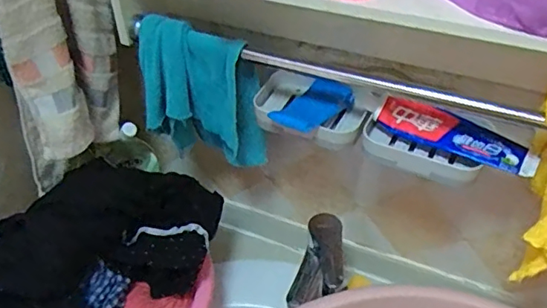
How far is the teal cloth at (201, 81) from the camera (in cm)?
64.8
